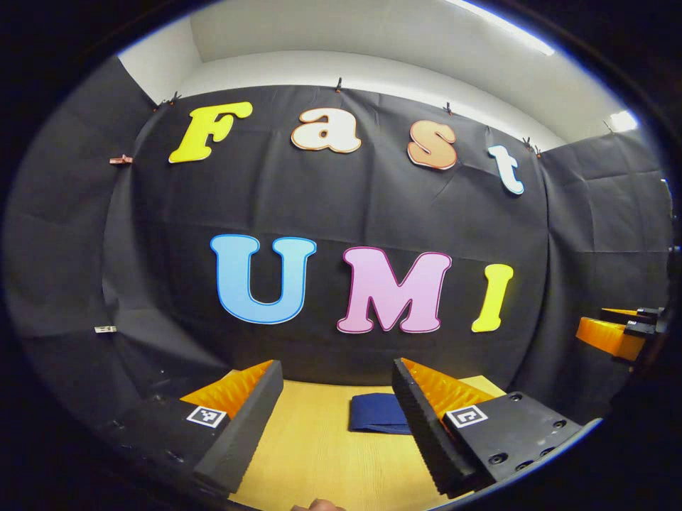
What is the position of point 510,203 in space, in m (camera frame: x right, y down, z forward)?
(0.711, -0.253, 0.738)

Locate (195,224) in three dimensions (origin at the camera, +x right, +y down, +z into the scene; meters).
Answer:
(-0.512, -0.126, 0.679)

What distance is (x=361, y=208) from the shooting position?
28.19 inches

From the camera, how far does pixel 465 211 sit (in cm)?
73.7

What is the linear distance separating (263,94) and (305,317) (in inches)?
42.01

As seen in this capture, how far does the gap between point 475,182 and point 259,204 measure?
2.662 feet

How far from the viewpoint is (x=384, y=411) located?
0.533 m

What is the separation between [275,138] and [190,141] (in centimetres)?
39.3

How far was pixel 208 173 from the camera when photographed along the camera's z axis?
27.11 inches

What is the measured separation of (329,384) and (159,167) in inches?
48.65

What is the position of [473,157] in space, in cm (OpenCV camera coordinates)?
(55.3, -46.9, 75.0)

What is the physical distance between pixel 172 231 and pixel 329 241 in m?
0.596

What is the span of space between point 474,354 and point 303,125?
4.056 ft

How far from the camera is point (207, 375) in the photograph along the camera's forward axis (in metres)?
0.718

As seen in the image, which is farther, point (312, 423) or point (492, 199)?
point (492, 199)

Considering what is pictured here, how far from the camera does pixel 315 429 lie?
51.3cm

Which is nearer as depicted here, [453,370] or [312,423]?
[312,423]

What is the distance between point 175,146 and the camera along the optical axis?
67.2cm

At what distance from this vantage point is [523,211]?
2.421 feet

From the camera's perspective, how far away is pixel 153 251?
0.664m
